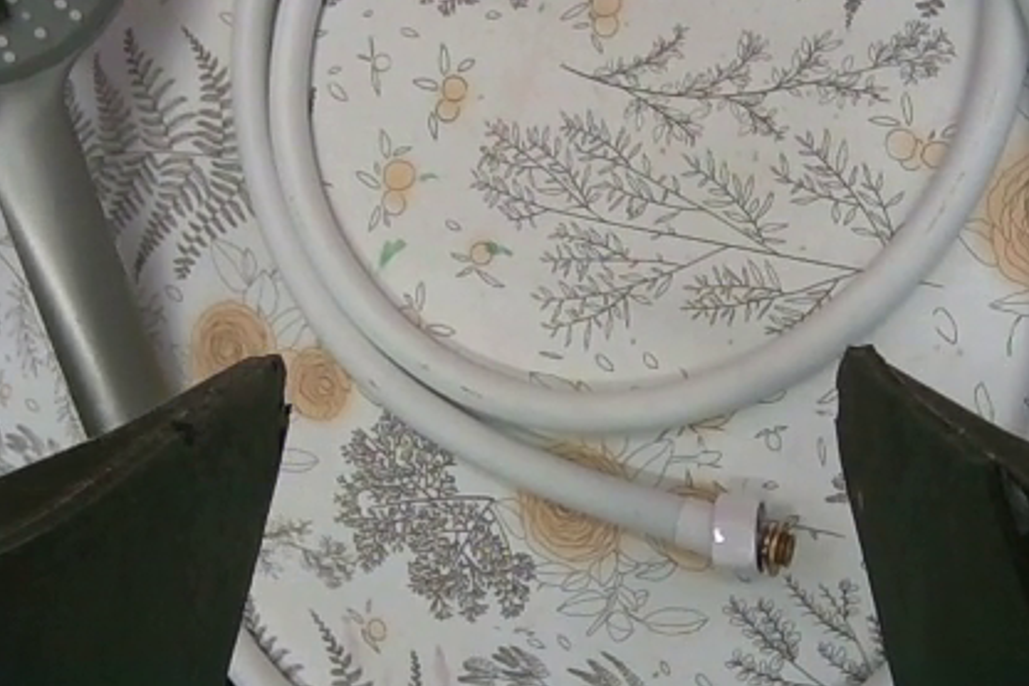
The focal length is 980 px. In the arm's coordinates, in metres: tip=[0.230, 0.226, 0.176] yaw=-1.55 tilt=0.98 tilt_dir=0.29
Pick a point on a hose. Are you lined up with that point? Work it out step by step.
Hose: pixel (473, 407)
Going straight down, the gripper lands at: (759, 347)
Error right in the image ≈ -0.095 m
Error up in the image ≈ -0.021 m
Image right, in the arm's axes = (cos(yaw), sin(yaw)) = (cos(-1.55), sin(-1.55)) = (0.021, -1.000)
Image up, in the arm's axes = (-sin(yaw), cos(yaw)) = (1.000, 0.021)
Move = error right · image right + error up · image up = -0.095 · (0.021, -1.000) + (-0.021) · (1.000, 0.021) = (-0.023, 0.095) m
New position = tip + move = (0.230, 0.226) + (-0.023, 0.095) = (0.207, 0.321) m
Length of the move = √((-0.023)² + 0.095²) = 0.098 m
Lined up (within 0.02 m)? 0.098 ≥ 0.02, so no
